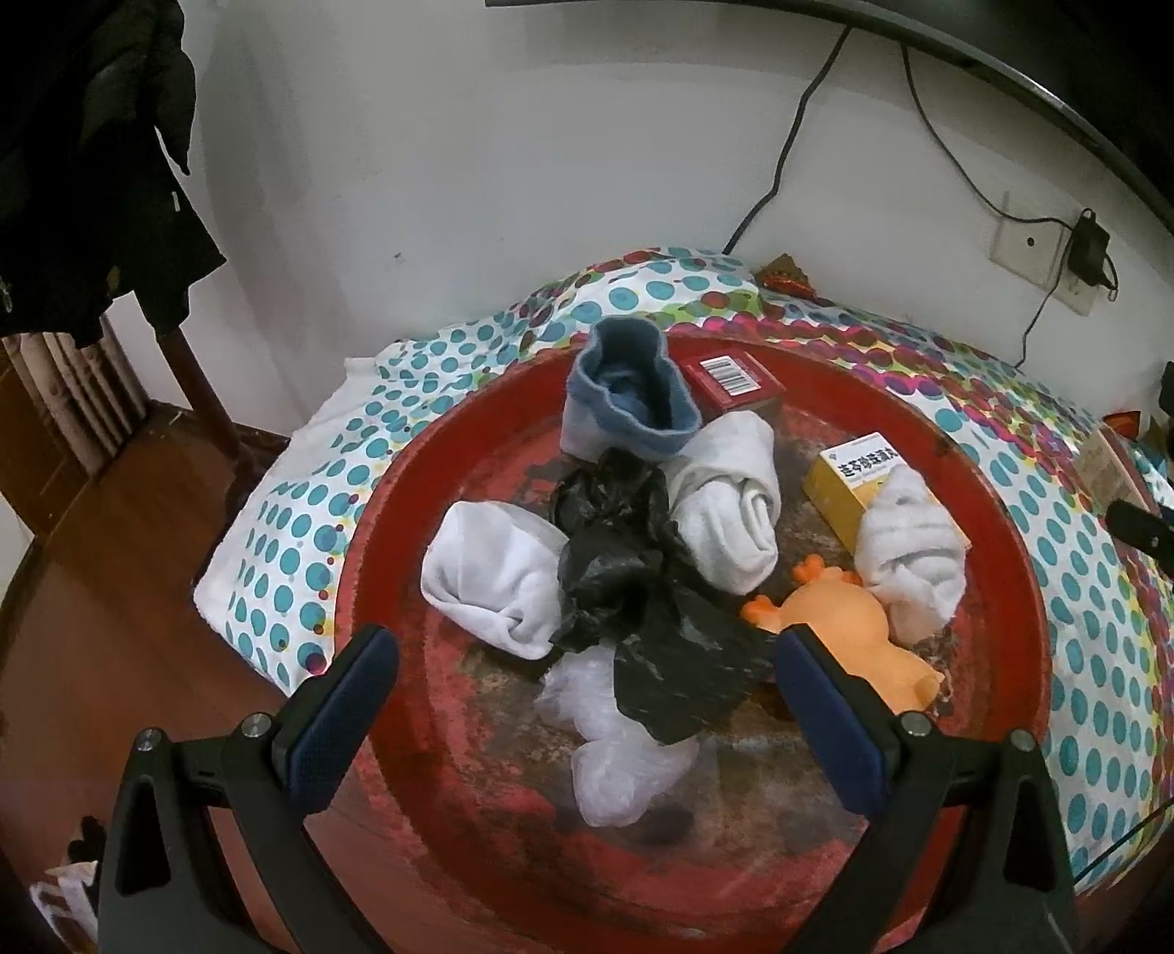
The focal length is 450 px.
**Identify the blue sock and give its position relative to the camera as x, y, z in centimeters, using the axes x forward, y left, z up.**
[18.6, -1.9, 4.3]

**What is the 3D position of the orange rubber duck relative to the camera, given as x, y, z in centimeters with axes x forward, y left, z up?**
[13.4, -9.4, -4.7]

